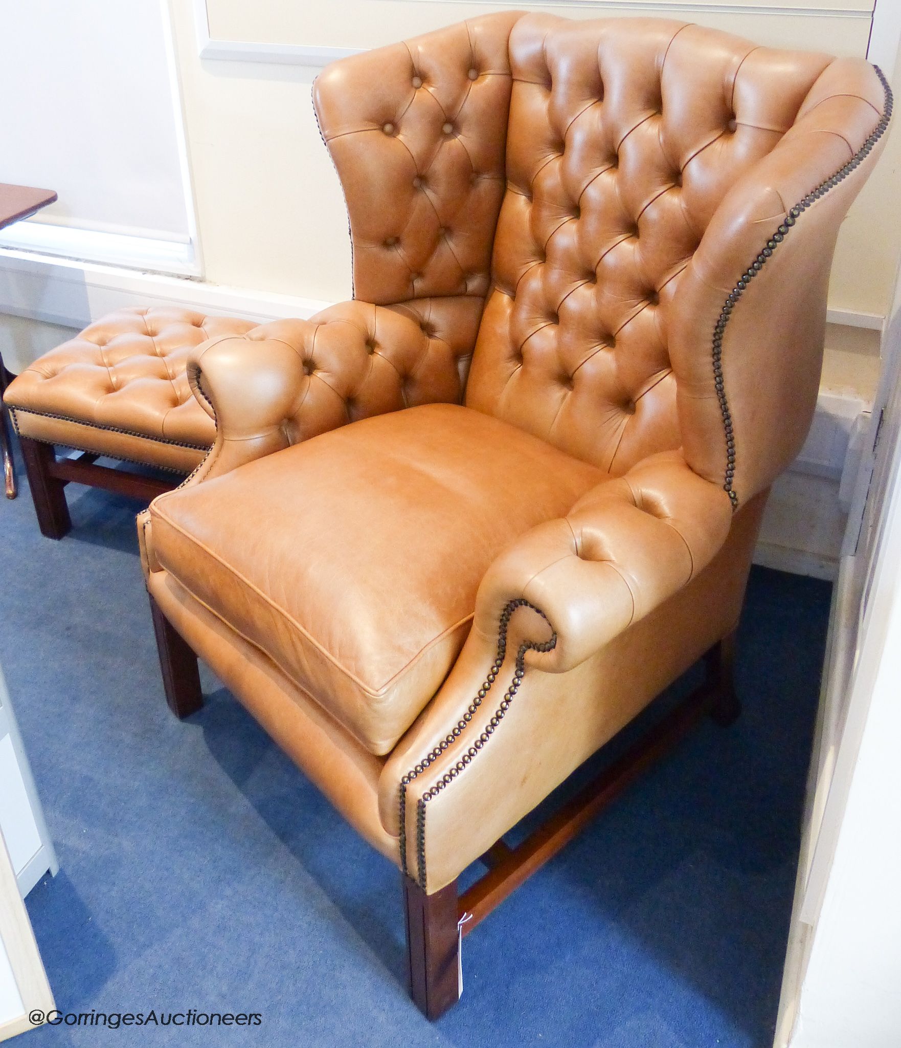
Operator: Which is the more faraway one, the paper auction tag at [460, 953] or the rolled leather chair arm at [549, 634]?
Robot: the paper auction tag
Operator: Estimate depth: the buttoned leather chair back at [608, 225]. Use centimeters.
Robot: 191 cm
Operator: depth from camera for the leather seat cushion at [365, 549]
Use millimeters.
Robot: 1695 mm
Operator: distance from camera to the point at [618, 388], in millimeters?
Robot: 1950 mm
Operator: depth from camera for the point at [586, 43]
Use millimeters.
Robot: 1880 mm
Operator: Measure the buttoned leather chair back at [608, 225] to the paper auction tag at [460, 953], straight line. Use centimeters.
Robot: 96 cm
